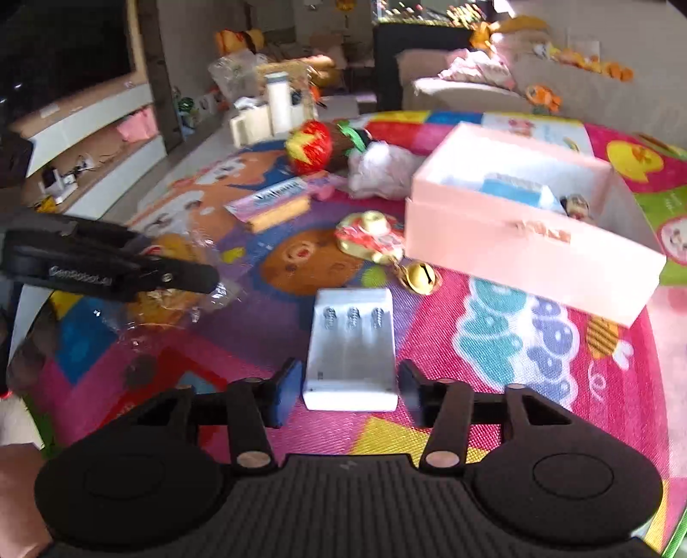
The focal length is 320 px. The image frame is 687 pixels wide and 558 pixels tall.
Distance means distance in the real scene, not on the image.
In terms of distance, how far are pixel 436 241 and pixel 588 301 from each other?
0.409ft

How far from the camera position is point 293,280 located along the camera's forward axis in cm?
23.9

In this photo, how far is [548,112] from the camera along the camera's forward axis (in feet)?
3.440

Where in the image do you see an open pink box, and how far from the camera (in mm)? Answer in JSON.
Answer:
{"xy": [528, 245], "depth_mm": 187}

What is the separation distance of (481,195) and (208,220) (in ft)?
0.884

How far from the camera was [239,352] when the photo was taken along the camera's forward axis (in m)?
0.192

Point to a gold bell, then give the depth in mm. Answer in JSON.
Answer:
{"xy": [419, 279], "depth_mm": 215}

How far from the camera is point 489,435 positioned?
0.459ft

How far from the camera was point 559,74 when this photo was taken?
3.358 feet

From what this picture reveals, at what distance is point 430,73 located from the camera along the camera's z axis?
66.95 inches

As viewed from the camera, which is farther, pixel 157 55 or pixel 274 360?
pixel 157 55

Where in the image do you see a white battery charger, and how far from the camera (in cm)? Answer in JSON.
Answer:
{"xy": [352, 348], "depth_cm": 16.4}

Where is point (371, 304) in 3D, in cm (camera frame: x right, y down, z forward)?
(1.4, 0.8, 19.2)

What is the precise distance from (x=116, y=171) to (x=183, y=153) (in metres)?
0.660

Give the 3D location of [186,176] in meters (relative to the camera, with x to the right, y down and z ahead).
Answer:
(-0.435, -0.307, 0.742)

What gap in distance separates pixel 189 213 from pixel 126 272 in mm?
228

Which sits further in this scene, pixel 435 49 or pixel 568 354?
pixel 435 49

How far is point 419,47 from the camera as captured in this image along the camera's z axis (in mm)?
1733

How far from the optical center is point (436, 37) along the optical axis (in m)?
1.669

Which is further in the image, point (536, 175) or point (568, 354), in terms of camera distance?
point (536, 175)
